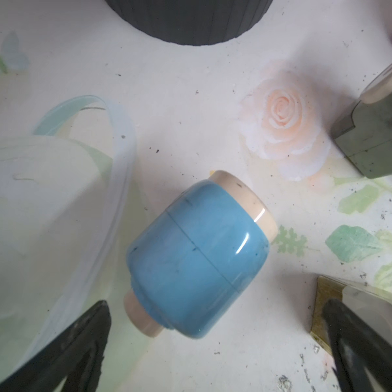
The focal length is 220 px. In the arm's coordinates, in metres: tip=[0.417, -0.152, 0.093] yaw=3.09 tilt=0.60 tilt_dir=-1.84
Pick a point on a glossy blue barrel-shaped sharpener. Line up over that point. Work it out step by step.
Glossy blue barrel-shaped sharpener: pixel (199, 254)
Going straight down, the gripper lands at: (219, 309)
Error right in the picture ~ -0.009 m
Error up in the picture ~ 0.024 m
Picture right, in the arm's axes = (cos(yaw), sin(yaw)) = (cos(3.09), sin(3.09)) = (-0.999, 0.052)
Picture up, in the arm's axes = (-sin(yaw), cos(yaw)) = (-0.052, -0.999)
Move = error right * picture right + error up * picture up = -0.009 * (-0.999, 0.052) + 0.024 * (-0.052, -0.999) = (0.008, -0.024) m
Goal = tip + move = (0.417, -0.152) + (0.008, -0.024) = (0.425, -0.176) m
Length of the move = sqrt(0.008**2 + (-0.024)**2) = 0.025 m
Lined up to begin with (within 0.02 m)? 0.025 >= 0.02, so no
